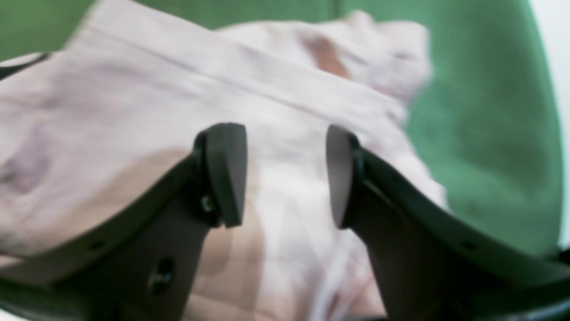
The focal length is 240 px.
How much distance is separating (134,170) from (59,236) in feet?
0.189

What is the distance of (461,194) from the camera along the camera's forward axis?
0.586ft

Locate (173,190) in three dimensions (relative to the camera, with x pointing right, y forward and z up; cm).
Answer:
(-3.4, 7.5, -0.9)

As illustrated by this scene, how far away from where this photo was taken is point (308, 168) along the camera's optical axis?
0.534 feet

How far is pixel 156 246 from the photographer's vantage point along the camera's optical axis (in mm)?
66

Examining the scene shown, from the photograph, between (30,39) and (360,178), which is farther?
(30,39)

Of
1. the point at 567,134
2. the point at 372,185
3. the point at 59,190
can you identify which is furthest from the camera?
the point at 567,134

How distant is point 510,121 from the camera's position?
188 mm

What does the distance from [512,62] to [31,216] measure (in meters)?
0.357

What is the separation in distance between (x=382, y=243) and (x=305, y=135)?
9.5 centimetres

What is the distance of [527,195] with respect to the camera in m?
0.183

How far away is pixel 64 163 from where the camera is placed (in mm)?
148

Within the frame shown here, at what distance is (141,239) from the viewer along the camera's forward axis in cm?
6.0

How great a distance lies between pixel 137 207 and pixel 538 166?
26.5 centimetres

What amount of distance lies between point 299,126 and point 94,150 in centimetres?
12.9

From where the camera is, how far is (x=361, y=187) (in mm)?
81

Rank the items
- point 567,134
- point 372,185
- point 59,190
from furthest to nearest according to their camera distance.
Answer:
point 567,134, point 59,190, point 372,185

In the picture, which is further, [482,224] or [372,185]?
[482,224]

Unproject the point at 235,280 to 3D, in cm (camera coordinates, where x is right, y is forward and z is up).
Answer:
(-3.2, 15.5, -7.6)

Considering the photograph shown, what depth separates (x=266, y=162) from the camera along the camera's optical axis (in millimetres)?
162

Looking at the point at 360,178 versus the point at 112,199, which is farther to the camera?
the point at 112,199

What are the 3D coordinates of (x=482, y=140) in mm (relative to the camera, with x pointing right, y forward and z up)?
(150, 185, 16)

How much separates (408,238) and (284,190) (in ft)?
0.335
